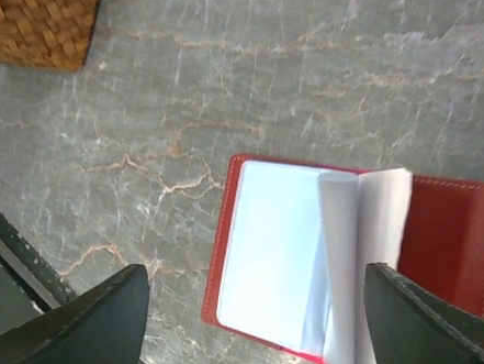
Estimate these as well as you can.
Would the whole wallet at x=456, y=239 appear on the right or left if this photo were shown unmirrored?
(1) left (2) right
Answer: 2
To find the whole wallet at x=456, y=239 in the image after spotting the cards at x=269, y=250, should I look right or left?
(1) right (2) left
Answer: 1
